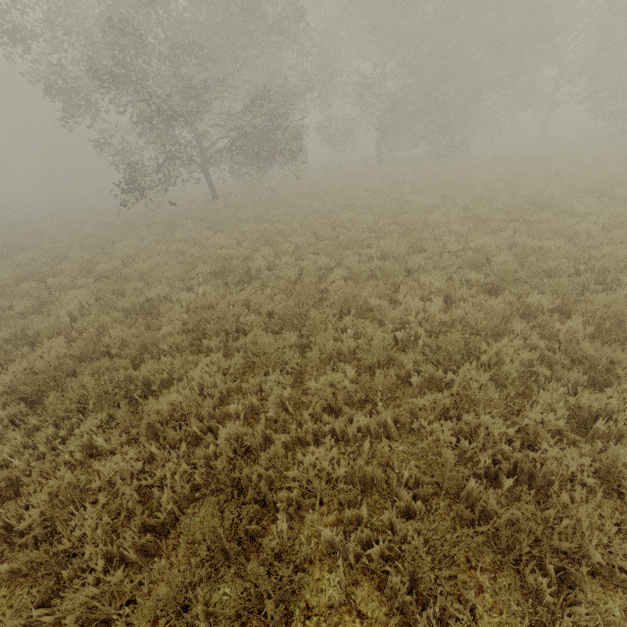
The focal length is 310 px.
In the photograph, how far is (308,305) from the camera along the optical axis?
20.8ft

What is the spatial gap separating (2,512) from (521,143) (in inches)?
1251

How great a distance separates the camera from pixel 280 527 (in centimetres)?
296

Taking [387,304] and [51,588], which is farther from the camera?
[387,304]

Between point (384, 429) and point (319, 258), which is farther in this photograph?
point (319, 258)

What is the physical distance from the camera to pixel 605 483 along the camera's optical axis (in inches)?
123

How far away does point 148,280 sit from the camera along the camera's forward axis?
9102 mm

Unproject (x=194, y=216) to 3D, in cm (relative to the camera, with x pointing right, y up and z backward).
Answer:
(-625, 512, -1645)

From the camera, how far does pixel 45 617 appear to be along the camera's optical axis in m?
2.33

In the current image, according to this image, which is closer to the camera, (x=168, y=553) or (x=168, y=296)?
(x=168, y=553)

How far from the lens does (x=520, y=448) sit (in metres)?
3.57

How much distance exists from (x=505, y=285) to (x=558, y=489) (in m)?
3.93

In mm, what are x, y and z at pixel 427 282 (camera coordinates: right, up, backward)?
(2280, 616, -6262)

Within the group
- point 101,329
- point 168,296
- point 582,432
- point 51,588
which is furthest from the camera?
point 168,296

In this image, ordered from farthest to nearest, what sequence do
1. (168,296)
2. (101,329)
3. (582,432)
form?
(168,296) > (101,329) > (582,432)

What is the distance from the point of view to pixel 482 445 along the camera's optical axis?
3.54 meters

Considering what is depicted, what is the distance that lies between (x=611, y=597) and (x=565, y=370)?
2385 mm

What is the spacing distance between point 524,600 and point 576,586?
1.45 feet

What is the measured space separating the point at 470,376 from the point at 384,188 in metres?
14.6

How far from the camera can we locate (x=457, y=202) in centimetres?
1237

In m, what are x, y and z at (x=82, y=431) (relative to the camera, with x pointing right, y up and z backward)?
(-3.17, -1.62, -4.31)

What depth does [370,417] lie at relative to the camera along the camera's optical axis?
166 inches
